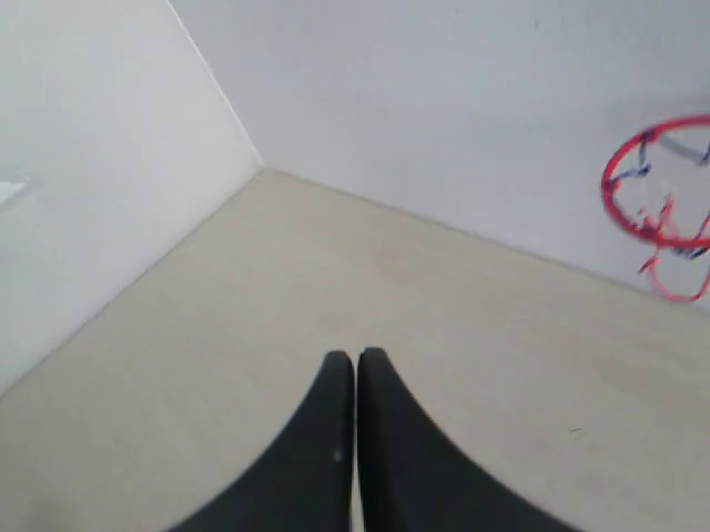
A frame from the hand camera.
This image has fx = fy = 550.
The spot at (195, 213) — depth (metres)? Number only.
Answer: 0.965
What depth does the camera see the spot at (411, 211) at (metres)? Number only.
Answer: 0.780
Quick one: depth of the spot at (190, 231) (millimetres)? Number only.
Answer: 964
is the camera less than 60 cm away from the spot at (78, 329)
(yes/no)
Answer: no
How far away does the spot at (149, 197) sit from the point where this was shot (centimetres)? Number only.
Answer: 89.2
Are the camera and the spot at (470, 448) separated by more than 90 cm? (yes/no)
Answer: no
